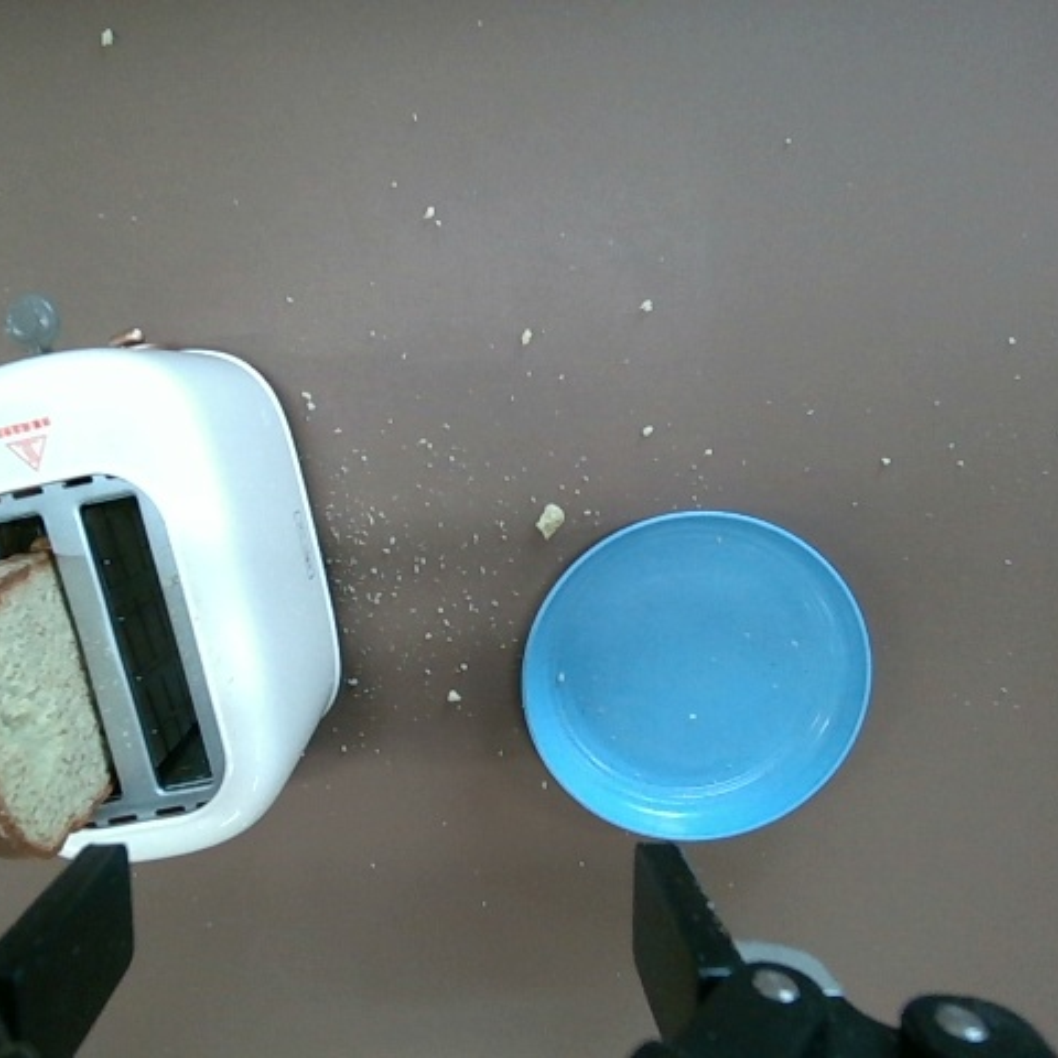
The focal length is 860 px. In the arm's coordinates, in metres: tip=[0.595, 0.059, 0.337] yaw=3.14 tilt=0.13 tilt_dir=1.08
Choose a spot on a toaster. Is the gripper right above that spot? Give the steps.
Toaster: at (221, 552)
Going straight down, the gripper lands at: (457, 526)
Offset right in the image ~ -0.090 m
Offset up in the image ~ 0.020 m, after correcting for the viewing angle (in raw pixels, the point is below the landing spot)
Image right, in the arm's axes = (cos(yaw), sin(yaw)) = (cos(3.14), sin(3.14)) = (-1.000, 0.002)
Image up, in the arm's axes = (-sin(yaw), cos(yaw)) = (-0.002, -1.000)
Move = offset right * image right + offset up * image up = -0.090 * (-1.000, 0.002) + 0.020 * (-0.002, -1.000) = (0.090, -0.020) m
New position = tip + move = (0.595, 0.059) + (0.090, -0.020) = (0.685, 0.039) m
Distance to move = sqrt(0.090**2 + (-0.020)**2) = 0.092 m
Lined up (within 0.02 m)? 0.092 >= 0.02, so no
